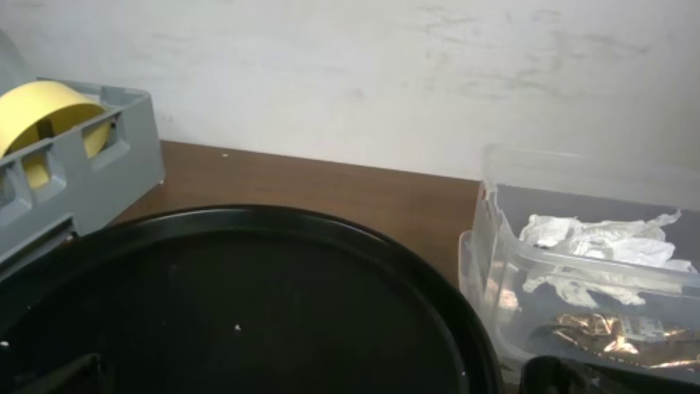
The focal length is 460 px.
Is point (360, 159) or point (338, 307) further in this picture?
point (360, 159)

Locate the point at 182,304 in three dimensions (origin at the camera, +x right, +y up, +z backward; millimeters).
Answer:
(-132, -85, -348)

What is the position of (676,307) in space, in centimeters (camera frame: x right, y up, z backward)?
(19.3, -6.6, -27.4)

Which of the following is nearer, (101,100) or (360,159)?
(101,100)

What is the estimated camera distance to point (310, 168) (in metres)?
0.61

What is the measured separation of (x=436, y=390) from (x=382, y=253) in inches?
5.81

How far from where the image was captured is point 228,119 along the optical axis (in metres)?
0.62

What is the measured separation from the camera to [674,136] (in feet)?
1.83

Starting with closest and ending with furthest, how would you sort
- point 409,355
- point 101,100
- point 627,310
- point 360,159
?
point 627,310
point 409,355
point 101,100
point 360,159

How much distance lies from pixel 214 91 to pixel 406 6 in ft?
0.89

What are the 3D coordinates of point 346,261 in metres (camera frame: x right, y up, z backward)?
(-0.004, -0.060, -0.418)

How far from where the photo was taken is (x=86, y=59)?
612 millimetres

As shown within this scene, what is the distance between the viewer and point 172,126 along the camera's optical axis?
25.15 inches

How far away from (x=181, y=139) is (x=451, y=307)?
1.532ft

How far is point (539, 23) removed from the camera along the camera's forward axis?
0.52m

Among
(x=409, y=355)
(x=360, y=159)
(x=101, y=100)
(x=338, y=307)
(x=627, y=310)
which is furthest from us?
(x=360, y=159)

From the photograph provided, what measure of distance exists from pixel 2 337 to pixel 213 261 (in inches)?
6.39

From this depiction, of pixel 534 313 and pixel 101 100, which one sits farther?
pixel 101 100

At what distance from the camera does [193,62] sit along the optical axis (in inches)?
23.46

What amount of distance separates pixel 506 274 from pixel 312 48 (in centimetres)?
39.2

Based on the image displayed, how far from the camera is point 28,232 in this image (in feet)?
1.14

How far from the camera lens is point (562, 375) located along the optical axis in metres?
0.09

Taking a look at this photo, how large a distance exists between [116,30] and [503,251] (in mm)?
565
